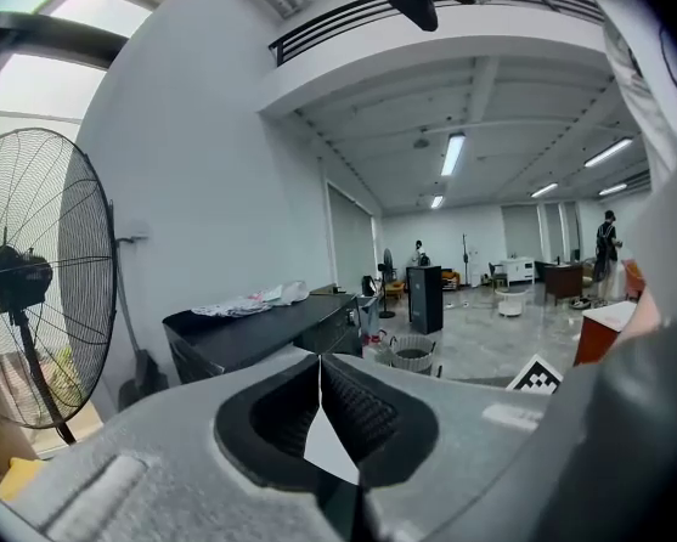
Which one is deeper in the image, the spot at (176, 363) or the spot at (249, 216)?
The spot at (249, 216).
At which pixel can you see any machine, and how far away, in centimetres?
(266, 327), 46.1 cm
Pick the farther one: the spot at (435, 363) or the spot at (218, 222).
The spot at (435, 363).
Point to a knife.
No knife in view.
